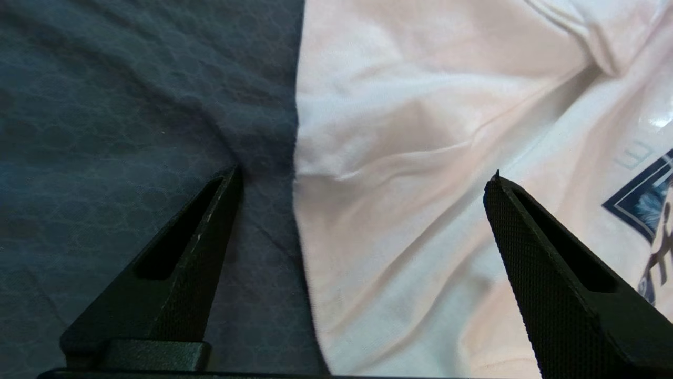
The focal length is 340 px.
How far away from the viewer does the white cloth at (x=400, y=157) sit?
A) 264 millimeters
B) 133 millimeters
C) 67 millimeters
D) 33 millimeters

B)

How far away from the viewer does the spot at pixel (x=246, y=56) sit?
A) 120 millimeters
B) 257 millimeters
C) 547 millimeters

A)

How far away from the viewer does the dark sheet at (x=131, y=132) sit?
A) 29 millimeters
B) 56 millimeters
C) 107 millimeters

C)

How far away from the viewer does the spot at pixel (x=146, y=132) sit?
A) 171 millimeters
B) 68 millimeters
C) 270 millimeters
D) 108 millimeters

D)

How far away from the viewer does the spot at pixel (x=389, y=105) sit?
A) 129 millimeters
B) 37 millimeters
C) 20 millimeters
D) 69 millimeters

A)

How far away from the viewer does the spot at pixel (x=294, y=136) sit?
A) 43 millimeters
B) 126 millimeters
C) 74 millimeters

B)

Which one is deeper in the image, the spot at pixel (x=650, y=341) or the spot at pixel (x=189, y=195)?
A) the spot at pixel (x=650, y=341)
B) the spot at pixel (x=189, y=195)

B)

